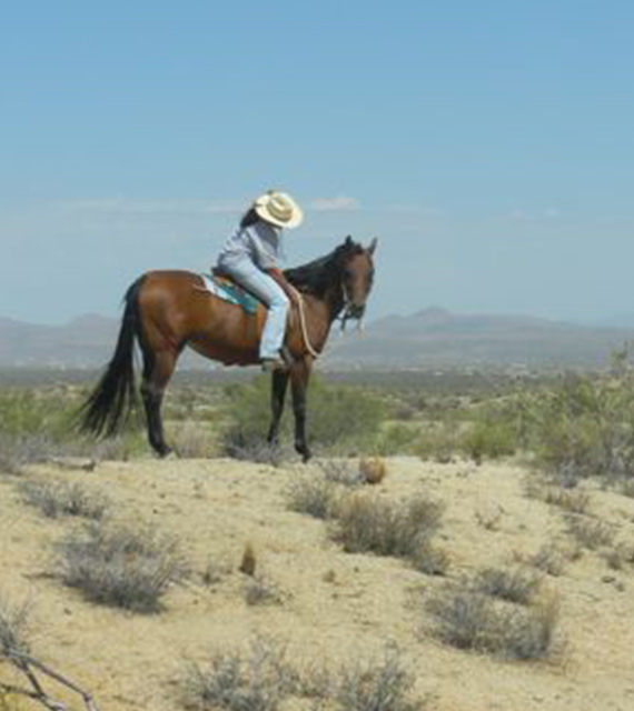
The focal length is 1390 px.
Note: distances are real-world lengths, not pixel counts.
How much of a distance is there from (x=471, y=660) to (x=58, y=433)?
9.81 meters

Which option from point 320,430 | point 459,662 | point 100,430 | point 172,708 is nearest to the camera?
point 172,708

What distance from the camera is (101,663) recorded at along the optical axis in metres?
8.21

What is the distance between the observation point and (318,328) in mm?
15328

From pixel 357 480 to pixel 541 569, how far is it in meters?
2.56

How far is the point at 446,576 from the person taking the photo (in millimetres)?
11375

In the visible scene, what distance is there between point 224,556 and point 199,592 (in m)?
0.87

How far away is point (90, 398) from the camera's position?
14383 mm

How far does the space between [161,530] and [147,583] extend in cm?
177

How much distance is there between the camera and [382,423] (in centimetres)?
2730

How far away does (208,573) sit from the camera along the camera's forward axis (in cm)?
1002

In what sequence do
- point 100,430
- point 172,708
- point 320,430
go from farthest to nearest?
point 320,430
point 100,430
point 172,708

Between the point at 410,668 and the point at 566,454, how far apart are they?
32.5 feet

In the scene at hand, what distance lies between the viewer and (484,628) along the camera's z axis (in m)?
9.82

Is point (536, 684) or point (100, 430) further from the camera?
point (100, 430)

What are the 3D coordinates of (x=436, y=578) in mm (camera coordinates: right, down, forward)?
(967, 1803, 11234)

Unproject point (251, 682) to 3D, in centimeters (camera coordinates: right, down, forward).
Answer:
(-37, 188, 799)

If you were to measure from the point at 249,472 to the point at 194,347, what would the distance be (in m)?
1.65

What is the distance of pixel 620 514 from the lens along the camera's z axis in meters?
14.9

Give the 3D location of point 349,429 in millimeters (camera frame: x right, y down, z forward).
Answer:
(580, 1307, 24547)

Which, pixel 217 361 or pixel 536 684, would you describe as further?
pixel 217 361

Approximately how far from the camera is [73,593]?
9.25m

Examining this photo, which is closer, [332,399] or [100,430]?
[100,430]
